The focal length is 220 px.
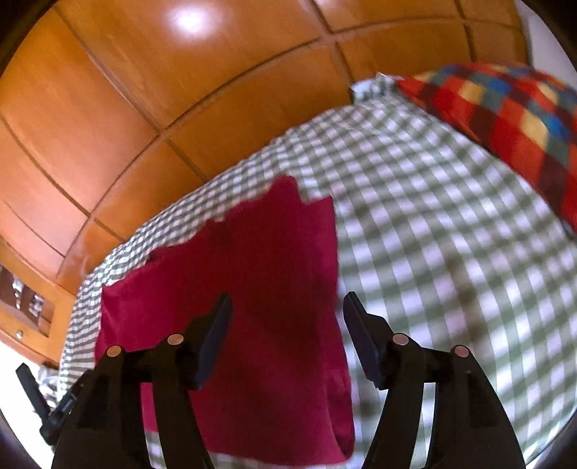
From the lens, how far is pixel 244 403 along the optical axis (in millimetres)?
143

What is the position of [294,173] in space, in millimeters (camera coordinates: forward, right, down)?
(293, 7, -92)

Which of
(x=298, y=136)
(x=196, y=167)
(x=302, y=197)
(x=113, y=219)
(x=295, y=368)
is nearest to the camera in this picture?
(x=295, y=368)

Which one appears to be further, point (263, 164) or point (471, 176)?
point (263, 164)

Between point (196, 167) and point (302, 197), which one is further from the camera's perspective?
point (196, 167)

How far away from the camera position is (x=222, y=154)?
1.458 ft

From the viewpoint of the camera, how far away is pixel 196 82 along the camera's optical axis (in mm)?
315

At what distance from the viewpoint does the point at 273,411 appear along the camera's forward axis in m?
0.13

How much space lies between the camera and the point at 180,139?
39.8 centimetres

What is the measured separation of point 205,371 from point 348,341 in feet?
0.36

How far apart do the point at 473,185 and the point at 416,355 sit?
19.9 centimetres

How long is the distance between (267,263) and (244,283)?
29 millimetres

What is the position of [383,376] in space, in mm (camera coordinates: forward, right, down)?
(63, 33, 48)

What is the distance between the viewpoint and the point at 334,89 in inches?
14.36

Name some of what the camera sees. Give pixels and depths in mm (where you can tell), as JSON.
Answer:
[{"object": "bedspread", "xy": [432, 224], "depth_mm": 162}, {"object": "multicoloured checked pillow", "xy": [505, 119]}]

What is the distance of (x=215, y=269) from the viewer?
22.7cm

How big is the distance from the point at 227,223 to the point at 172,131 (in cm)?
30.0

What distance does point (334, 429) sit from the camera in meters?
0.11
